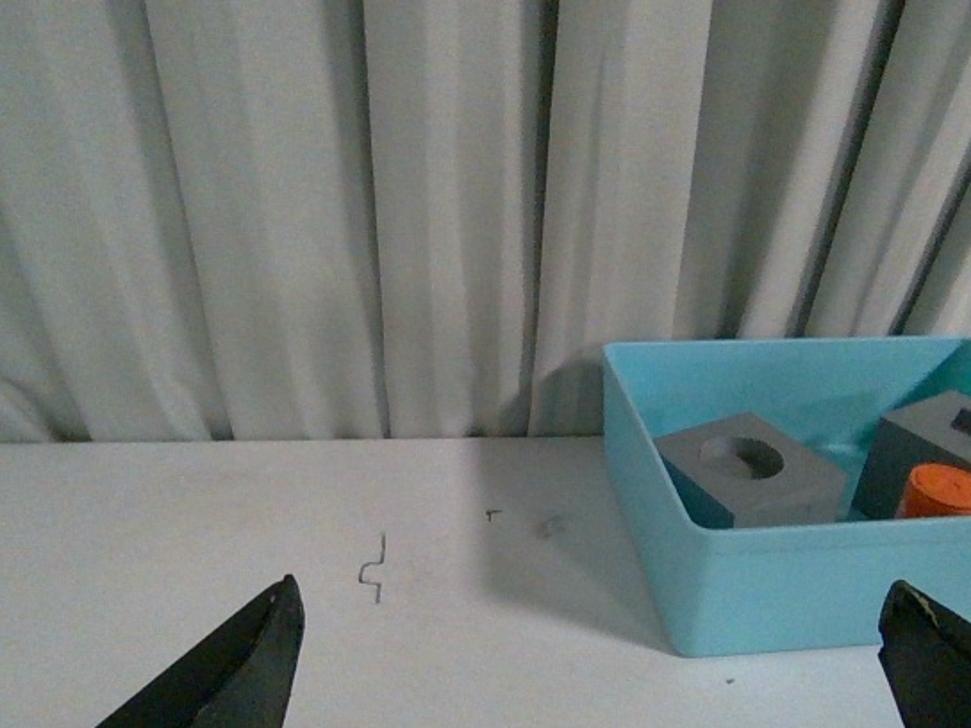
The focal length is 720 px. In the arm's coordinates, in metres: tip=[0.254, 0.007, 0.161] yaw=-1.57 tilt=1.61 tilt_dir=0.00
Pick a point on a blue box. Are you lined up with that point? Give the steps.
Blue box: at (780, 587)
Where the gripper would land if it went straight down: below the picture
Gap right in the picture: about 0.145 m
Gap up in the picture: about 0.220 m
Picture right, in the arm's axes = (cos(yaw), sin(yaw)) = (cos(-1.57), sin(-1.57)) = (0.001, -1.000)
Picture up, in the arm's axes = (-sin(yaw), cos(yaw)) = (1.000, 0.001)
Move = gap right * picture right + gap up * picture up = 0.145 * (0.001, -1.000) + 0.220 * (1.000, 0.001) = (0.220, -0.145) m
Goal = tip + move = (0.254, 0.007) + (0.220, -0.145) = (0.474, -0.138) m
Distance to move = sqrt(0.220^2 + (-0.145)^2) = 0.263 m
Lined up (within 0.02 m)? 0.263 >= 0.02, so no
